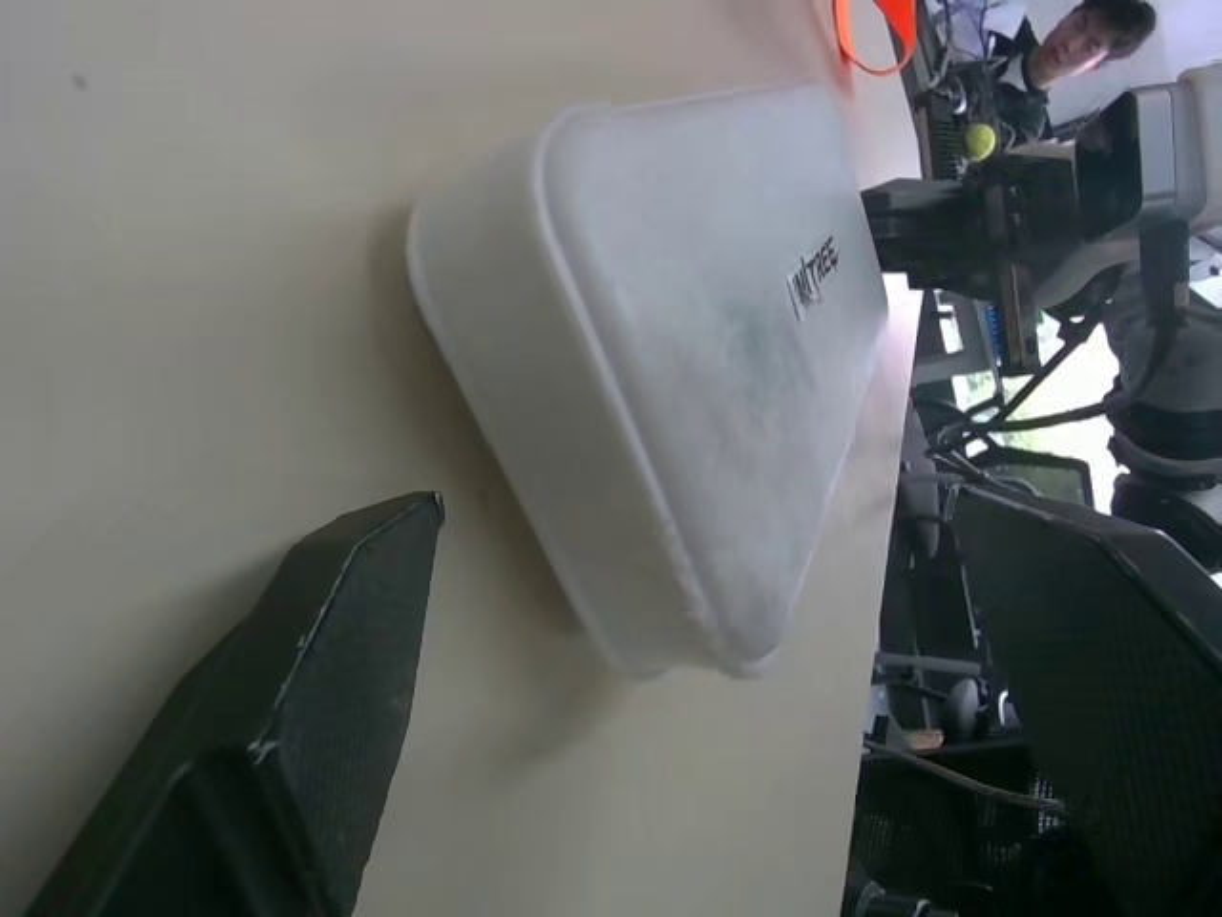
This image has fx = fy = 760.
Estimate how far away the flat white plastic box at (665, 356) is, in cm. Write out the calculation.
True span ≈ 8.1 cm
Edge pixels: (601, 105), (747, 675)
Span in pixels = √((747 - 601)² + (675 - 105)²) = 588 px
Distance from the camera = focal length × true span / span in pixels = 760 × 8.1 / 588 = 10.5 cm
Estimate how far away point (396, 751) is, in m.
0.08
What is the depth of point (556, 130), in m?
0.09
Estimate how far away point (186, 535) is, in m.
0.08
